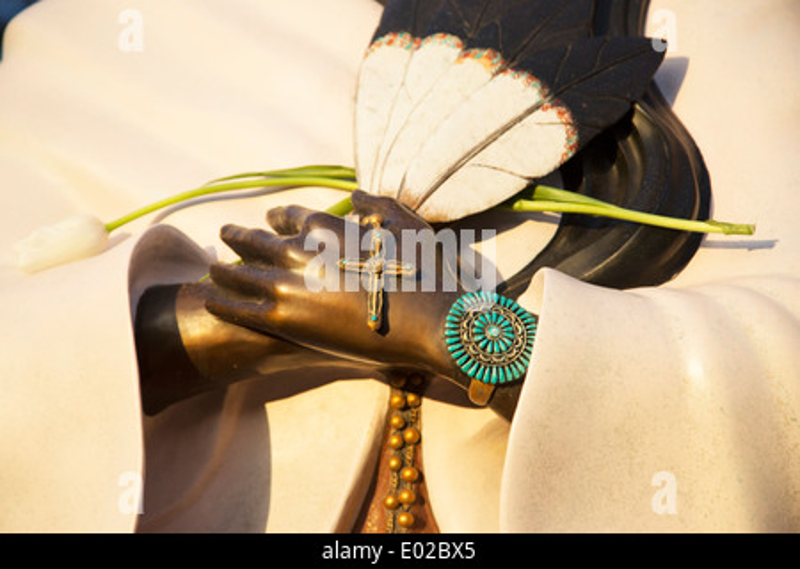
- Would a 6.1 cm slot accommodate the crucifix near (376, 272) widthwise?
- yes
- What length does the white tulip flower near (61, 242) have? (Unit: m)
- It measures roughly 0.059 m.
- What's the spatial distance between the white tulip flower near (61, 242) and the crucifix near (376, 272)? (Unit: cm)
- ~20.3 cm
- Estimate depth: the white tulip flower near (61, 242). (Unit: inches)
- Estimated at 28.8 in.
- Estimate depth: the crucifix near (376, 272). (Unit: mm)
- The depth is 676 mm.
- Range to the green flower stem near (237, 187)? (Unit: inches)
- It's roughly 31.2 in from the lens.
